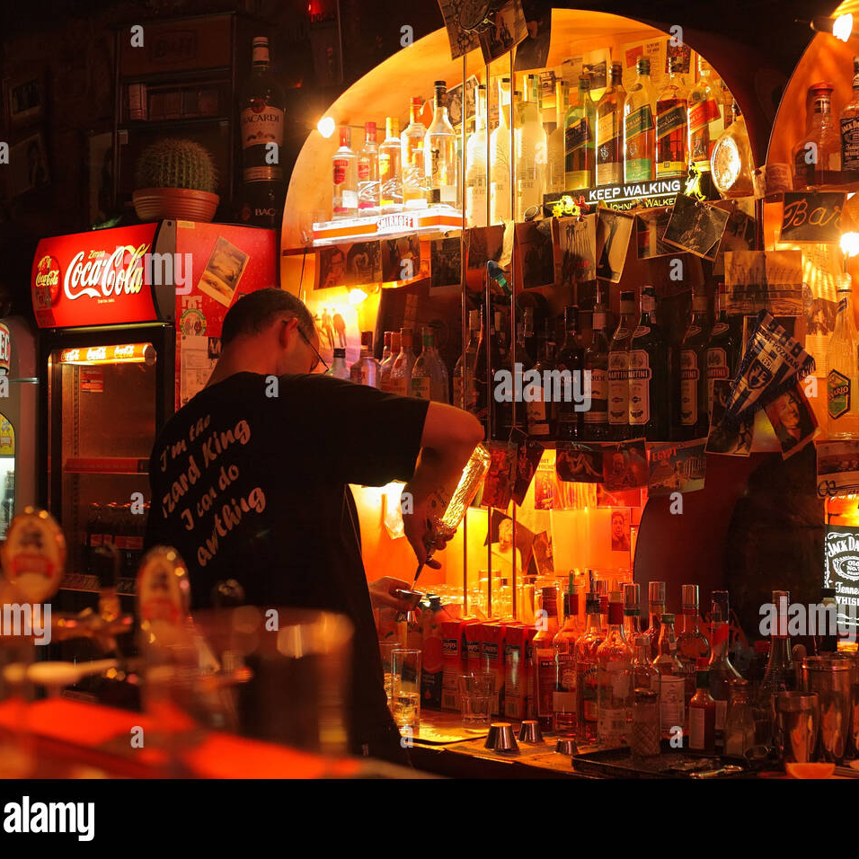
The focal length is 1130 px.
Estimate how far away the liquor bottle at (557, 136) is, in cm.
352.7
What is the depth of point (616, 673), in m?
2.812
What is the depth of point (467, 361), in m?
3.430
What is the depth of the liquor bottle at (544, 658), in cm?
306.8
